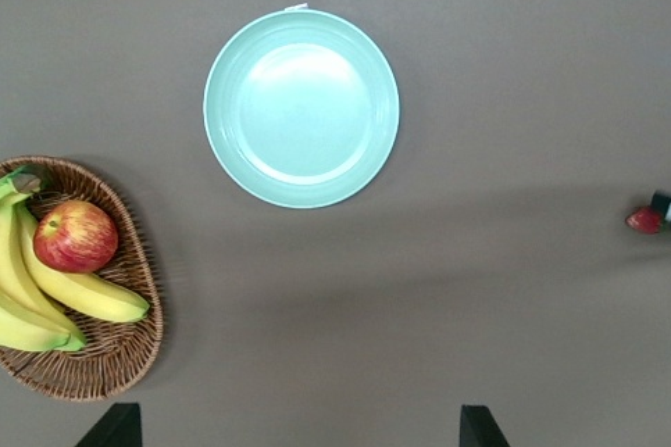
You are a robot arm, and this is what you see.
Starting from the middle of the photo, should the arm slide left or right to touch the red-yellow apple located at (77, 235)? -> left
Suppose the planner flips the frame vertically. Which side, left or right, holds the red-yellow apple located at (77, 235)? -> left
